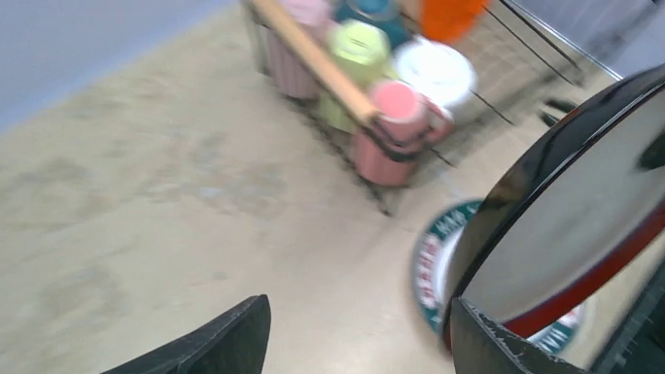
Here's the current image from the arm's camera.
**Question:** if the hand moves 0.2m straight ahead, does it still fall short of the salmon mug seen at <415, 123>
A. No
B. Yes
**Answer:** B

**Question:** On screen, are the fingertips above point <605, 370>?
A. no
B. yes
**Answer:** B

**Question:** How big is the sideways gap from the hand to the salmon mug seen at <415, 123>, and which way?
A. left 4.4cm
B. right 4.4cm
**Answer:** B

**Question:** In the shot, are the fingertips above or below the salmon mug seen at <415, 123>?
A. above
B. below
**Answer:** B

